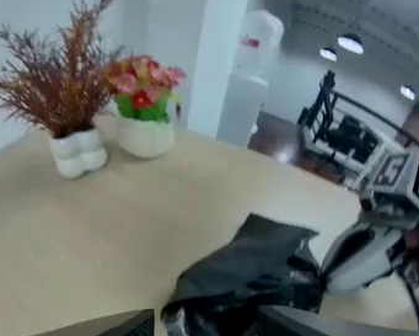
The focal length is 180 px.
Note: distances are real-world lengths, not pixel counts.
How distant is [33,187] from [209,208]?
13.50 inches

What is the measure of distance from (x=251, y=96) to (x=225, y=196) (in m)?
1.328

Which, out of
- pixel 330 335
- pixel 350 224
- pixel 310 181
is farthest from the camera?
pixel 310 181

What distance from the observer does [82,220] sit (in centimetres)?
24.1

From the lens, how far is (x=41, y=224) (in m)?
0.220

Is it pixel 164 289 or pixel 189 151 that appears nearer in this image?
pixel 164 289

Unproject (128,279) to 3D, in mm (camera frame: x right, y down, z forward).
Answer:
(-98, 129, 181)

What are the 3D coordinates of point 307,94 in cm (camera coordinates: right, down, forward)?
(214.9, -172.2, 396.0)

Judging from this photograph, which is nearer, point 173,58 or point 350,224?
point 350,224

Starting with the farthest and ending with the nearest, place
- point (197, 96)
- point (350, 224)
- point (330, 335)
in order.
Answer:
point (197, 96), point (350, 224), point (330, 335)

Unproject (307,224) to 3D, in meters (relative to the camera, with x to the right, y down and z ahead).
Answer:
(0.184, 0.097, 0.311)

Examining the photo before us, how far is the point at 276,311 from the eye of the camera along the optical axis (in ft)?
0.217

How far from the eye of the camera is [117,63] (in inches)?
11.76

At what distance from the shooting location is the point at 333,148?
2.454m

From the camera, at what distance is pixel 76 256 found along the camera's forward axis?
7.55 inches

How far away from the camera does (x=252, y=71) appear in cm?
144.1

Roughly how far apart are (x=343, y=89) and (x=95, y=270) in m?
4.827

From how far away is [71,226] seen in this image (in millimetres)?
228

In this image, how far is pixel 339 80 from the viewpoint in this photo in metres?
3.498

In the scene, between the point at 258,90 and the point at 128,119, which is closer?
the point at 128,119

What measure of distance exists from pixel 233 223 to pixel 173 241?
0.101m

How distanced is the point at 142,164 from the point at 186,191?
12.0cm

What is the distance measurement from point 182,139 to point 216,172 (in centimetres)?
16.2
